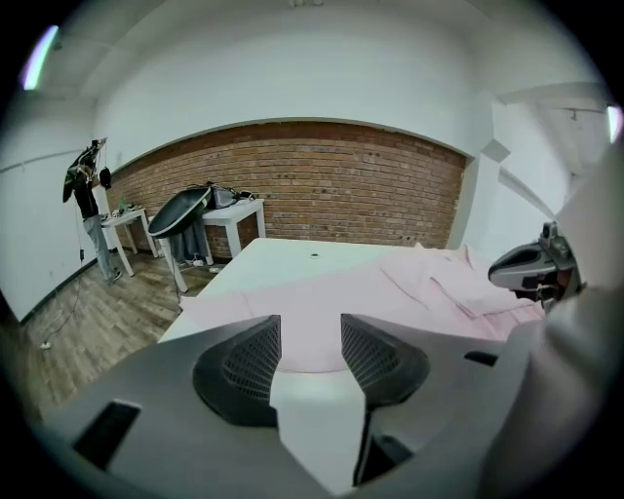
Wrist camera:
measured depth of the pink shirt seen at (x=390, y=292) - 24.6 cm
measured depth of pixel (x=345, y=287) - 26.4 cm
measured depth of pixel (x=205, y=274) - 138.6 cm
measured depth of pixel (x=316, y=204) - 130.4 cm
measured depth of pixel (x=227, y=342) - 5.6 cm
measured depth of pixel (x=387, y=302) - 22.5 cm
